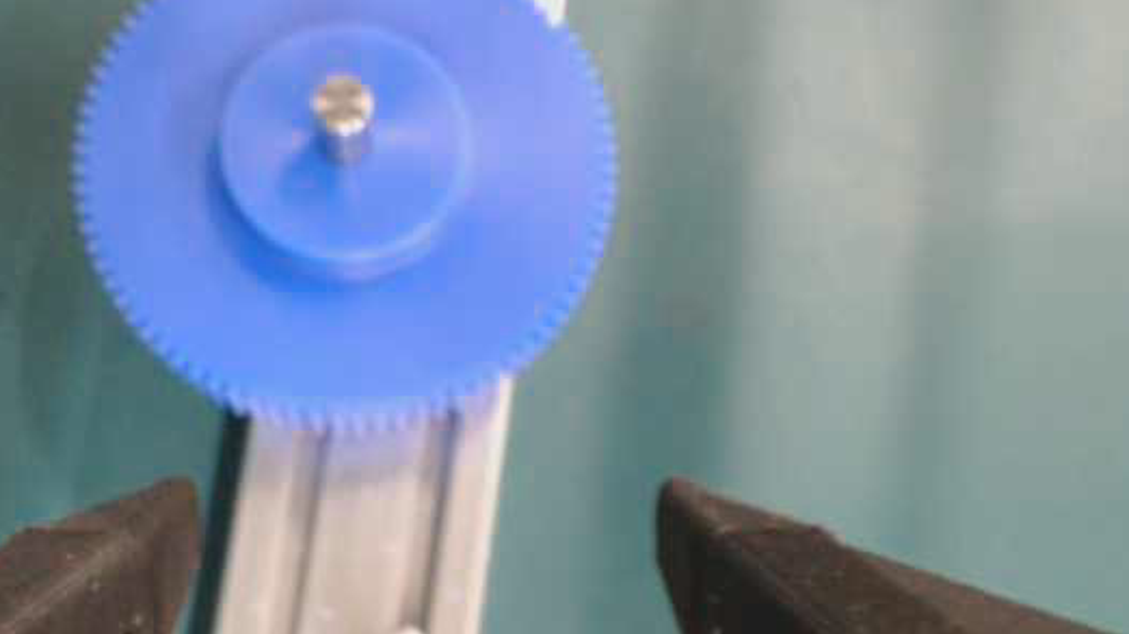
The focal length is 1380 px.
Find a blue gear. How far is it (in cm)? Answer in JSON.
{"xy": [353, 297], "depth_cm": 29.2}
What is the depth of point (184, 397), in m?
0.346
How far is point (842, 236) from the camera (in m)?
0.363
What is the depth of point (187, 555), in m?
0.160
